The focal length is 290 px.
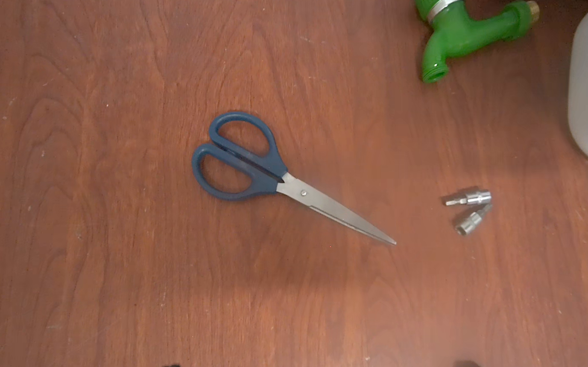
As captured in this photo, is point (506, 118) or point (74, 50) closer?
point (506, 118)

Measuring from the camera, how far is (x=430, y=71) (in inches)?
9.26

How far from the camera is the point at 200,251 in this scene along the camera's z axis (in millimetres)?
223

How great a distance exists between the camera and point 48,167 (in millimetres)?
250

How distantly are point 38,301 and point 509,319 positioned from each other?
0.350 metres

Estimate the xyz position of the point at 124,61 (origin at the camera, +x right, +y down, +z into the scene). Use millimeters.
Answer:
(-144, -96, 272)

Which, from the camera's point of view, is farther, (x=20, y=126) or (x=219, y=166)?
(x=20, y=126)

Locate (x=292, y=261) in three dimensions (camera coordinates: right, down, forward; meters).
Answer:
(-0.001, 0.056, 0.216)

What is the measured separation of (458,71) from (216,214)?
0.776 ft

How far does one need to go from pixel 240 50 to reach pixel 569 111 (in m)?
0.284

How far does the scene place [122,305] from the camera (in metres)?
0.217

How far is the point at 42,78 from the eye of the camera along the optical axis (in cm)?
27.3

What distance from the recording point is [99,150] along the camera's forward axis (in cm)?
25.1

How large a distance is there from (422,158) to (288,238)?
12.5 centimetres

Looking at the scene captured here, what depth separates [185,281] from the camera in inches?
8.58

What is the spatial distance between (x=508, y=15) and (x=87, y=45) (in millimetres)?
359

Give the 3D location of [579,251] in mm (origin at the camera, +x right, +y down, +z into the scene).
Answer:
(226, 50, 203)

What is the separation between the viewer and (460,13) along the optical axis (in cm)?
23.4

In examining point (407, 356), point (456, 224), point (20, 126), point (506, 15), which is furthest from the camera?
point (20, 126)

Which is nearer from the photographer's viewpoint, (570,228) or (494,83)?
(570,228)

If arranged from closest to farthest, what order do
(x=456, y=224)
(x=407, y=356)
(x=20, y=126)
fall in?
(x=407, y=356), (x=456, y=224), (x=20, y=126)

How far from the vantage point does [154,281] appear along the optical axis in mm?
220

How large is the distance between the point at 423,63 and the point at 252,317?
23.5 cm
